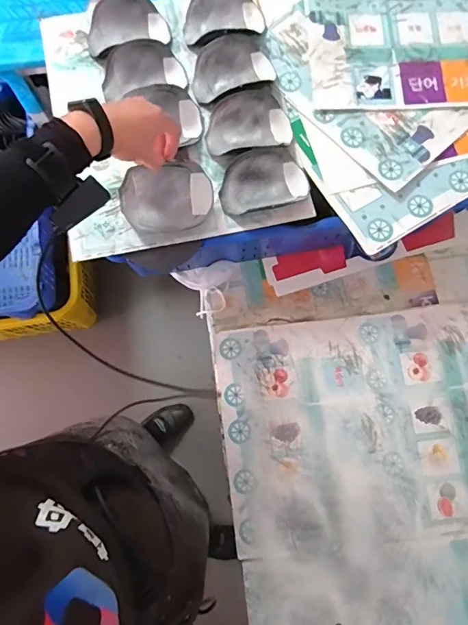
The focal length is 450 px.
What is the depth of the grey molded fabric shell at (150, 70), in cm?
76.0
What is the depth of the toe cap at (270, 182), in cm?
71.1
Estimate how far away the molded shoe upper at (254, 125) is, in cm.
72.5
